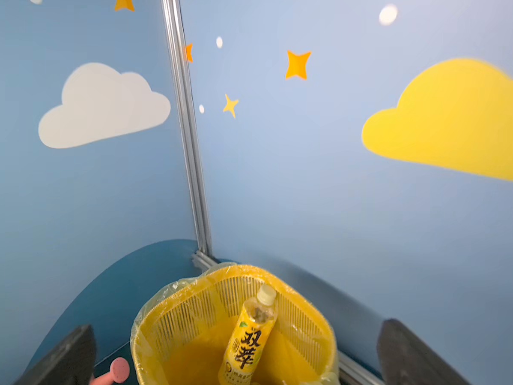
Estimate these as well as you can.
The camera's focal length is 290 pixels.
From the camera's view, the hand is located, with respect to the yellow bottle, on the left.
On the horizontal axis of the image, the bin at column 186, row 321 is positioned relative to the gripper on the left.
